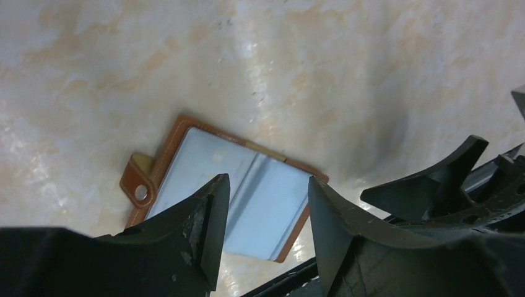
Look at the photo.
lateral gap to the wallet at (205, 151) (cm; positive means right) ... -4.7
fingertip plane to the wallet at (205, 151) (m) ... 0.049
